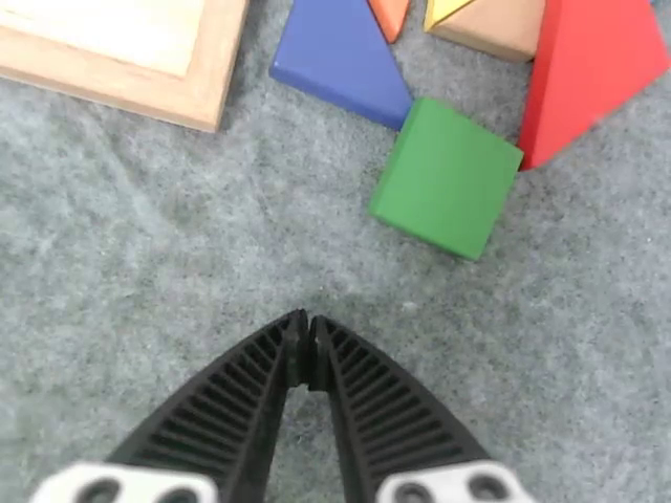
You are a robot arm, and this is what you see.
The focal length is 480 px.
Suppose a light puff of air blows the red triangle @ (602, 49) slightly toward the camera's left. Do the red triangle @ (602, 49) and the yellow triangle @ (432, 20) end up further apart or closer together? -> Closer together.
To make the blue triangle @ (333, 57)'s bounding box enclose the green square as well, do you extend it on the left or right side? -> Right.
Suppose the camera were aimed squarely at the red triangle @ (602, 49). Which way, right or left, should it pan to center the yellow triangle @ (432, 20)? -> Left.
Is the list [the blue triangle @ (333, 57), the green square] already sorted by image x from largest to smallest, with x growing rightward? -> No.
